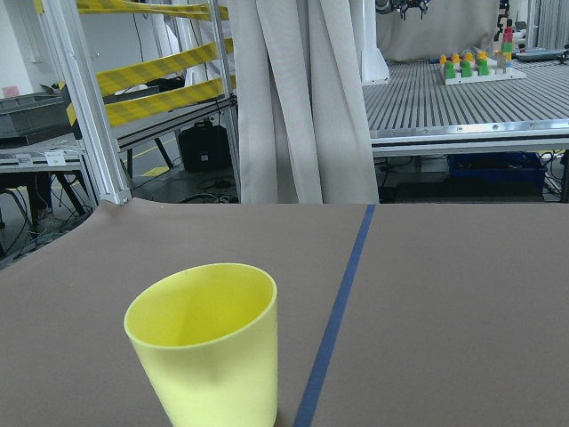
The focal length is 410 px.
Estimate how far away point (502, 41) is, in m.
1.654
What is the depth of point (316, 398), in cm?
25.4
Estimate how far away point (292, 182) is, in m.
1.145
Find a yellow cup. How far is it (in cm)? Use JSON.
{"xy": [200, 328], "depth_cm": 25.2}
